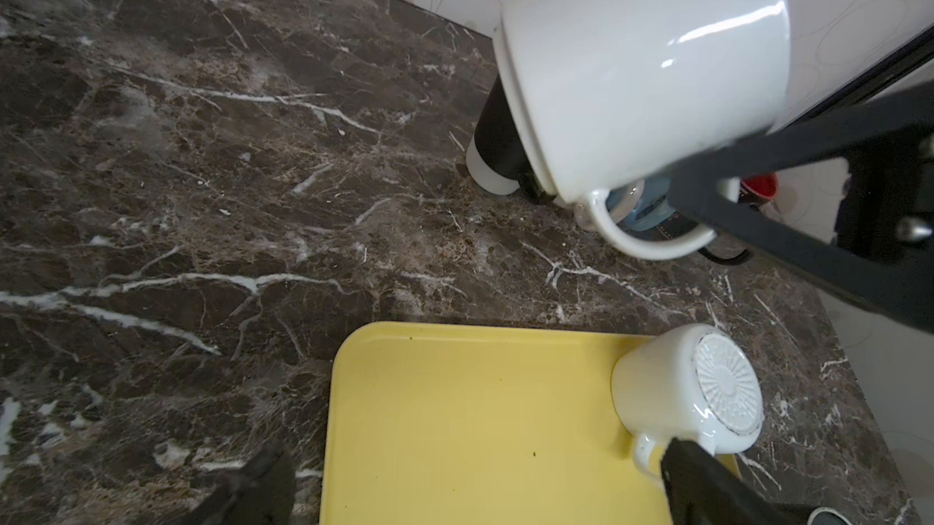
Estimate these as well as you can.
- Seen from the wrist camera, is moving the white mug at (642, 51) toward the yellow tray at (486, 484) a move to the right or to the left?
A) left
B) right
- A) left
- Image-space vertical direction needed to move the yellow tray at (486, 484) onto the white mug: up or down?
A) up
B) down
- A) up
- Is the white mug supposed to come closer to the camera or go farther from the camera to get to the yellow tray at (486, 484)?
A) closer
B) farther
- B) farther
